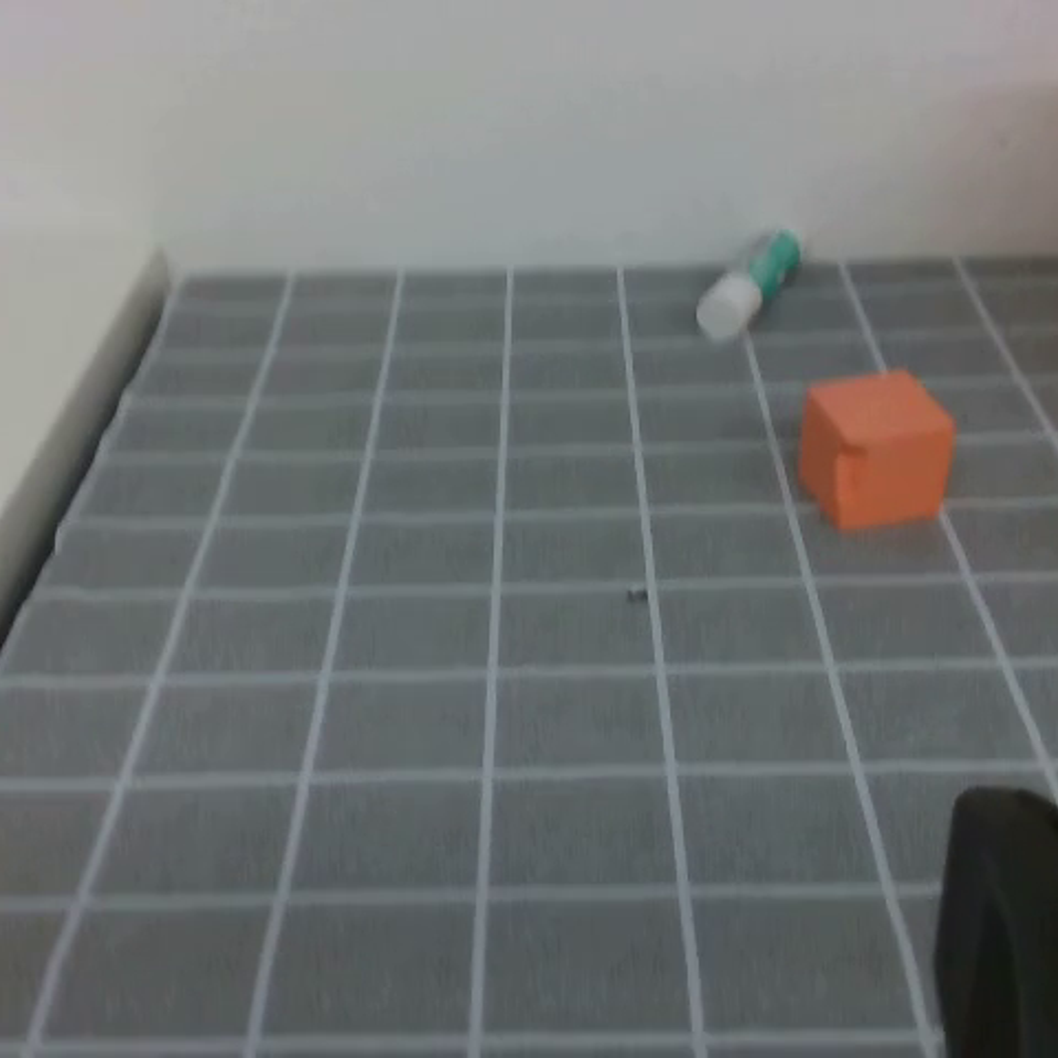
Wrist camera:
Quick check: width of the orange cube? Roughly is fine. Write numbers in words.
fifty millimetres
What's the 3D distance the green-and-white tube at 730,303 to the orange cube at 878,439? Roughly is fine. Write numbers in words.
one hundred thirty-three millimetres
Identify the one closer to the camera: the orange cube or the green-and-white tube.
the orange cube
